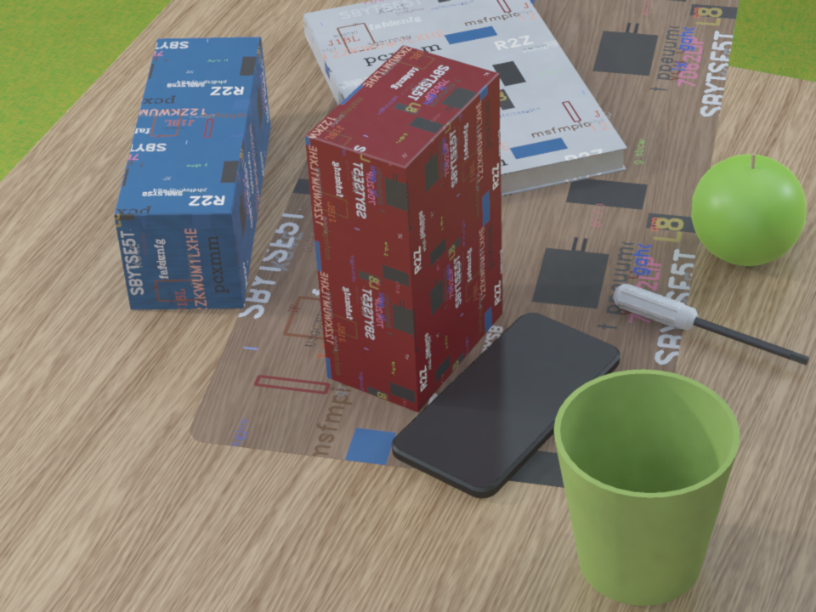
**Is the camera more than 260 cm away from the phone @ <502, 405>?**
No.

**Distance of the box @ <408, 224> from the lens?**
103.4 cm.

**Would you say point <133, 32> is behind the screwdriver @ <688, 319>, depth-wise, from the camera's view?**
Yes.

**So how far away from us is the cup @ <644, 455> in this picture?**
102.9 cm.

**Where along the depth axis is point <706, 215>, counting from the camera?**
118.3 cm.

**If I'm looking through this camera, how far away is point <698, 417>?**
100.1 cm.

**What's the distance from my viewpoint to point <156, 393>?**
114.5 cm.

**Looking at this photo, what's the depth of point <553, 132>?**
129.8 cm.

